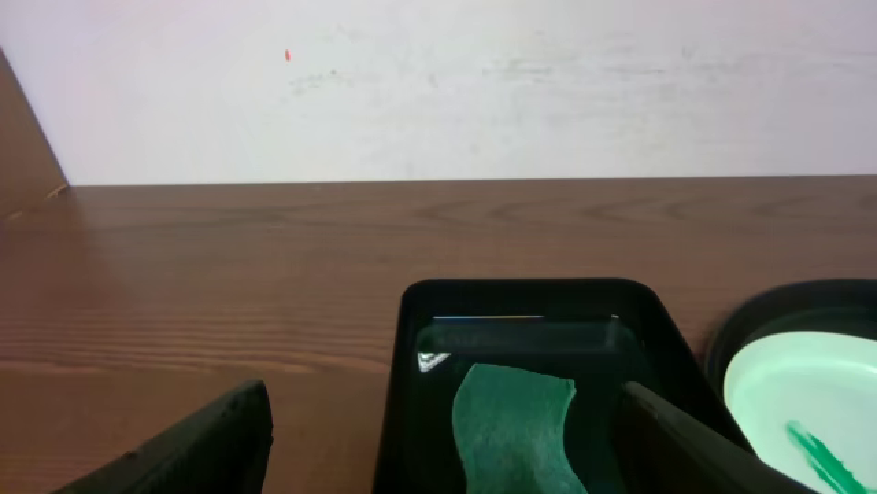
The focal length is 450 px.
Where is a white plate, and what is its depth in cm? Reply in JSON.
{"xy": [802, 375], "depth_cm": 29.7}
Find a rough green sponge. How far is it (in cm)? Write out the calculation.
Pixel: (510, 400)
Edges: (454, 428), (562, 428)
Apparent span = 562 - 454 = 108 px
Physical span ≈ 6.0 cm
Depth = focal length × physical span / apparent span = 450 × 6.0 / 108 = 25.0 cm
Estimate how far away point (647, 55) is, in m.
0.529
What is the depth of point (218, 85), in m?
0.562
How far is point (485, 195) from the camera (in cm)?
57.2
